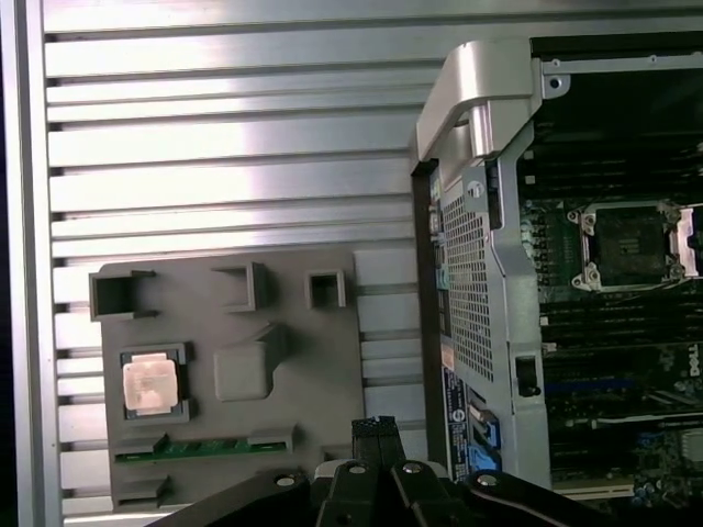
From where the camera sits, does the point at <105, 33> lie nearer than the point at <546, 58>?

no

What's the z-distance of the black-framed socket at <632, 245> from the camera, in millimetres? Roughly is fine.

363

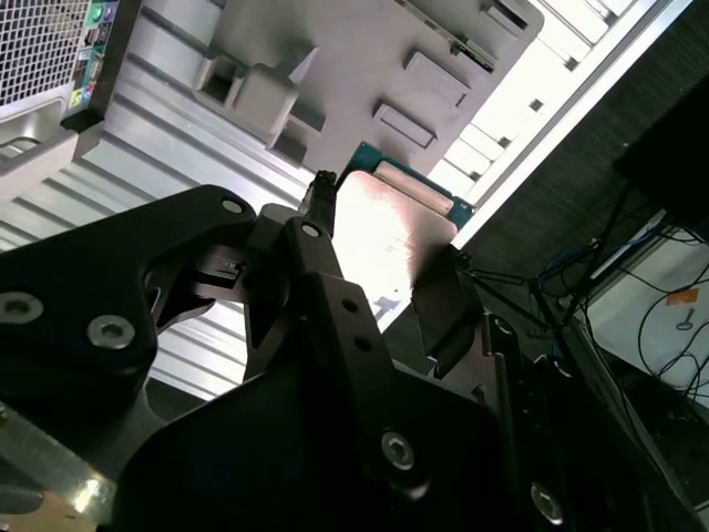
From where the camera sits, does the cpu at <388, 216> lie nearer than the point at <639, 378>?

yes

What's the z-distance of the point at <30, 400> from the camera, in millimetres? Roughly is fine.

58

